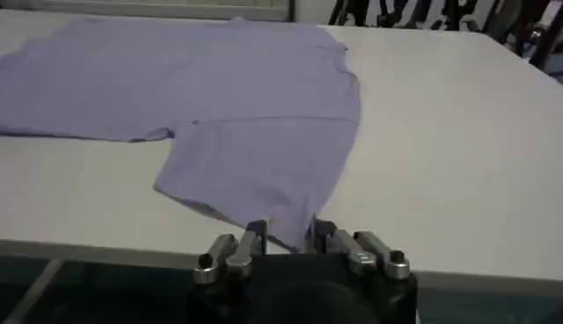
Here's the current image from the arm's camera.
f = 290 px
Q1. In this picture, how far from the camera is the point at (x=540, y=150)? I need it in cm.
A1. 31.8

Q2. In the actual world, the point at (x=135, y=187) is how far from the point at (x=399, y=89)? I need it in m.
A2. 0.345

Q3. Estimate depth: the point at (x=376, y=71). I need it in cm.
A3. 43.0

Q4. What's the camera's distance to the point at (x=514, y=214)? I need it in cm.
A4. 25.0

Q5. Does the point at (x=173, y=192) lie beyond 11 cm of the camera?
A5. yes

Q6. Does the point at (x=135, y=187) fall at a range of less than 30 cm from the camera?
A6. yes

